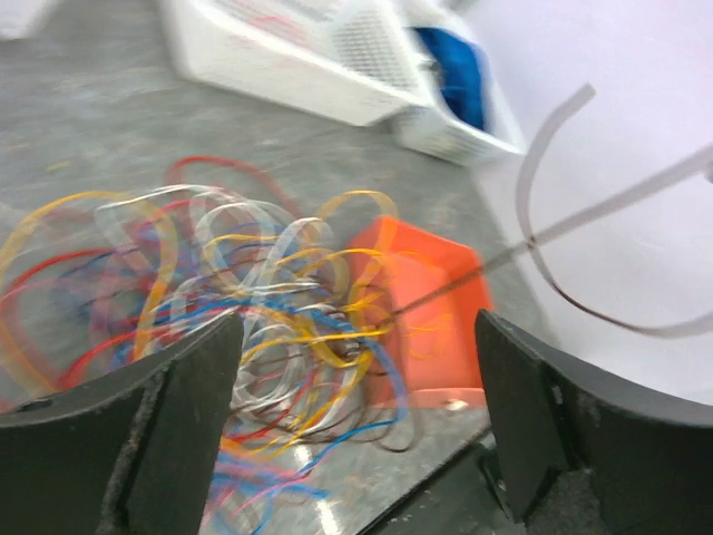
1. Determine the distance from point (292,213) to point (243,94). I need it in centimetres. Number only.
15.8
2. Find the distance between point (98,125) and the camera. I need it in centimetres. Number only.
37.1
3. Please report the distance between the lens and point (77,106). I need it in centimetres. Number only.
36.6
